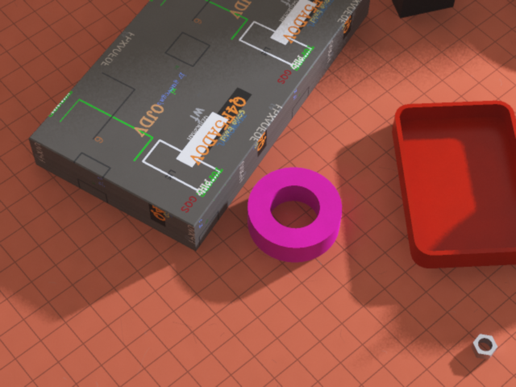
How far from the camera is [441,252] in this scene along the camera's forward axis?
0.667m

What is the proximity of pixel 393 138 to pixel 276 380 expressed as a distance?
7.60 inches

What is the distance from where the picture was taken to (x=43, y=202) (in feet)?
2.307

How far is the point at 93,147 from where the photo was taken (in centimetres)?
68.8

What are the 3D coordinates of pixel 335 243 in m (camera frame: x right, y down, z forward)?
(0.050, 0.032, 0.690)

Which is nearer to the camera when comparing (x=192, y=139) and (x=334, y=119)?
(x=192, y=139)

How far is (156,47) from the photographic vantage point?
0.733 meters

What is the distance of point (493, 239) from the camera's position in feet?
2.262

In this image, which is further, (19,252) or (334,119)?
(334,119)

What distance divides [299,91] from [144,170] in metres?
0.123

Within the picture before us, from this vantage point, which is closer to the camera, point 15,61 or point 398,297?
point 398,297

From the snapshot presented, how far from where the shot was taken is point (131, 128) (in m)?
0.696

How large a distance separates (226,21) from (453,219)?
20.8 cm

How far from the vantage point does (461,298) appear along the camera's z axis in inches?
26.39

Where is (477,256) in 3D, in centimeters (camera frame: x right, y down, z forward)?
(13.8, 4.0, 67.1)

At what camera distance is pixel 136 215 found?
69.2 centimetres

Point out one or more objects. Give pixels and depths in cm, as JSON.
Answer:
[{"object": "tray", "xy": [458, 182], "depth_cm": 71.2}, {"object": "nut", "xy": [480, 351], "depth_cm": 64.4}]

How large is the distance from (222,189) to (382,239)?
10.9 cm
